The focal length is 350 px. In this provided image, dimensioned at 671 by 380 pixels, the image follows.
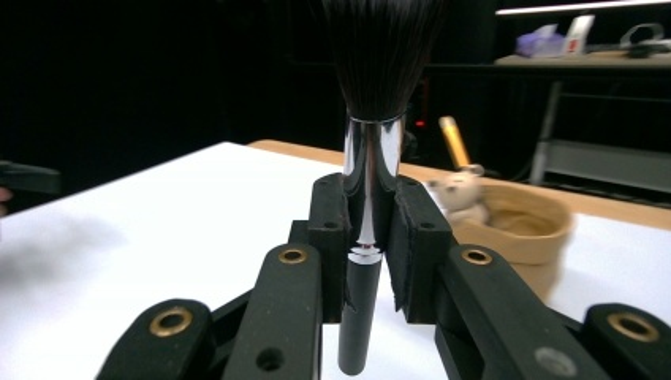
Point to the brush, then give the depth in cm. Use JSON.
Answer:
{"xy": [369, 159], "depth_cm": 8.5}

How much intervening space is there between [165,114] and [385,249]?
1.332m

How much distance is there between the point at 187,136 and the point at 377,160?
1.397m

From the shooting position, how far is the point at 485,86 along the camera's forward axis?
1572 mm

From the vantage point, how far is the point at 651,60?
0.924m

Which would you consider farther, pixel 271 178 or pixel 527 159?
pixel 527 159

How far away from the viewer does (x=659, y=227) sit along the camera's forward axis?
0.353 metres

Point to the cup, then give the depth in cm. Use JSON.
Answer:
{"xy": [523, 227], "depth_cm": 25.2}

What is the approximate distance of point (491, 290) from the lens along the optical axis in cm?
5.9

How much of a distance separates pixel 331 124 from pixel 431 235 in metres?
1.514

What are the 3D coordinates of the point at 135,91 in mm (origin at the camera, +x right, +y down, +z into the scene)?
(-660, -327, 1132)

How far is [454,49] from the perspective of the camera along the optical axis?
1622 mm

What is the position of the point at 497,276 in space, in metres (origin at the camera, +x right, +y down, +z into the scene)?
(0.030, 0.016, 0.063)

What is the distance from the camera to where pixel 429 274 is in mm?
76

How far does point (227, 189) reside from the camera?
484 millimetres

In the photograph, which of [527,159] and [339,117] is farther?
[527,159]

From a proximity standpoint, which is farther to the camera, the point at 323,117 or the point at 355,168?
the point at 323,117

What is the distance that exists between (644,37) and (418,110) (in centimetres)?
101.8

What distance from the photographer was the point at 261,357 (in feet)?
0.154
